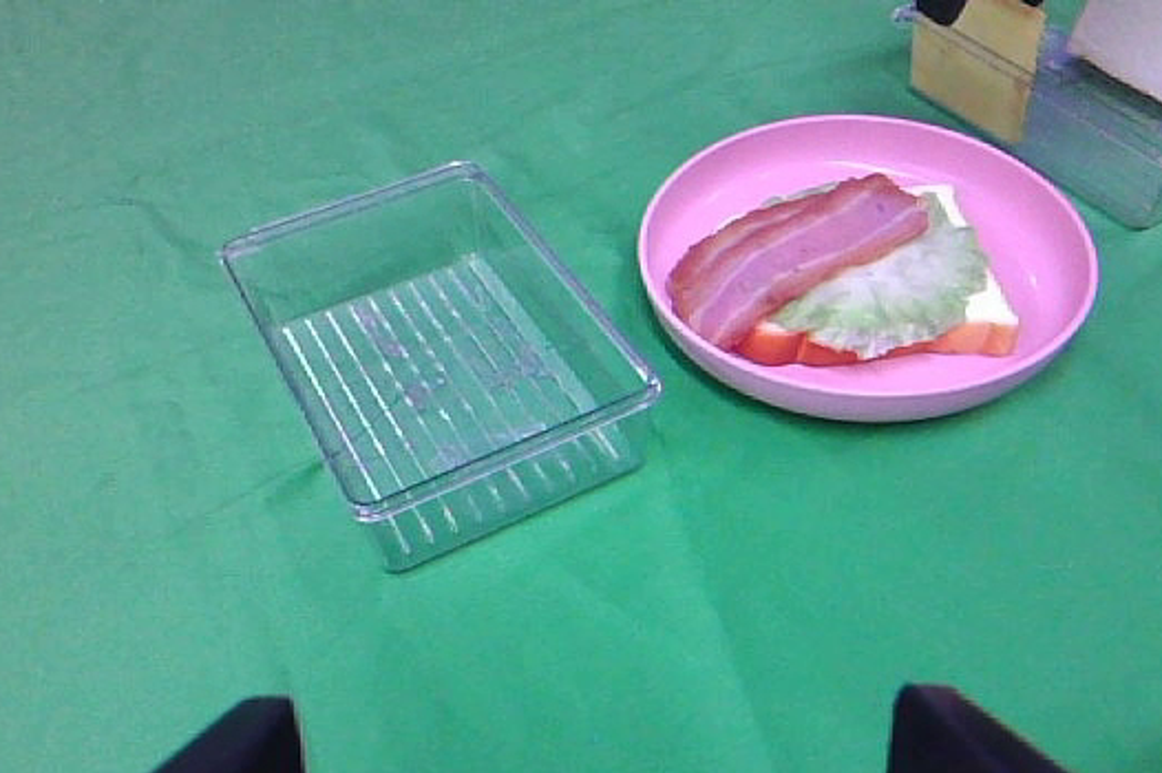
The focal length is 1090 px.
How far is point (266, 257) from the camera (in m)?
0.520
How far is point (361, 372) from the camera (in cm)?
51.8
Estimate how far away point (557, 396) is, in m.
0.501
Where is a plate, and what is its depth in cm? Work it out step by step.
Position in the image: (1039, 244)
Edges: (641, 268), (1096, 268)
Span in the image = 1096 - 641 = 455 px
True span ≈ 20.7 cm
Depth = focal length * true span / span in the image = 1090 * 20.7 / 455 = 49.6 cm
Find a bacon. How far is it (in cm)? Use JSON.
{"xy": [783, 248], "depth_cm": 51.1}
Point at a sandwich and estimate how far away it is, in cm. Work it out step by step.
Position in the image: (856, 270)
Edges: (669, 283), (988, 261)
Span in the image = sqrt((988 - 669)^2 + (283 - 261)^2) = 320 px
True span ≈ 14.8 cm
Depth = focal length * true span / span in the image = 1090 * 14.8 / 320 = 50.4 cm
